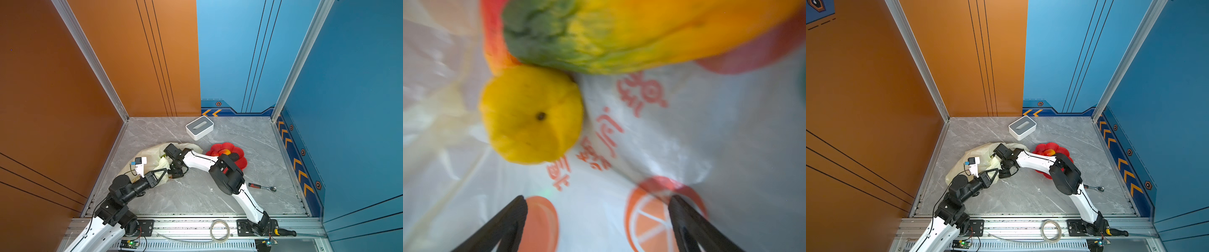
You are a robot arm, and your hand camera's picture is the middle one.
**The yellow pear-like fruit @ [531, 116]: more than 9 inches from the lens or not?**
no

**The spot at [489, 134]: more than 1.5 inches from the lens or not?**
yes

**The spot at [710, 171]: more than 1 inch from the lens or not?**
yes

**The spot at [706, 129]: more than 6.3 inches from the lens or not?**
no

